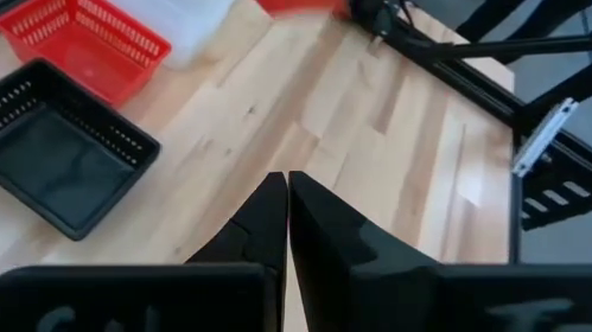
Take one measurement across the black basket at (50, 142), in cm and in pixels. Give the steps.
Physical span: about 11.8 cm
Edges: (7, 190), (83, 89)
Span in the image = sqrt((83 - 7)^2 + (190 - 89)^2) = 126 px
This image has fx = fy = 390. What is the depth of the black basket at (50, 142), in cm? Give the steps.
Distance from the camera = focal length * physical span / span in the image = 390 * 11.8 / 126 = 36.5 cm
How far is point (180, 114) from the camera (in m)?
0.486
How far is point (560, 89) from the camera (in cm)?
66.1
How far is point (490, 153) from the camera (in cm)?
67.0
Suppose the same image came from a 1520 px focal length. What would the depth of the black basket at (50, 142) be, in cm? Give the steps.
Distance from the camera = focal length * physical span / span in the image = 1520 * 11.8 / 126 = 142.3 cm
